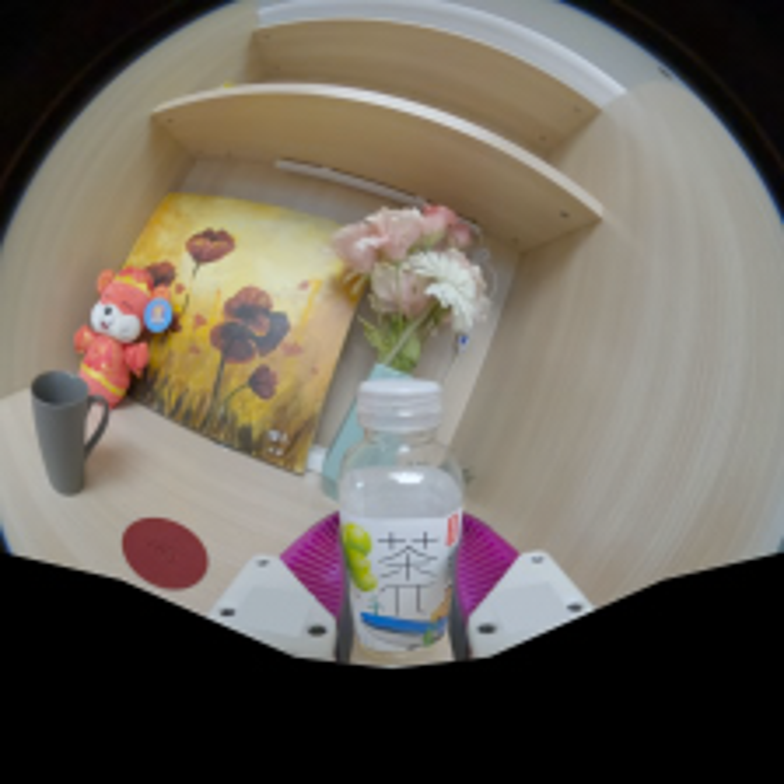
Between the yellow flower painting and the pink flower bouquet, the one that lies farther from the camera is the yellow flower painting.
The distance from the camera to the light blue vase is 39 cm.
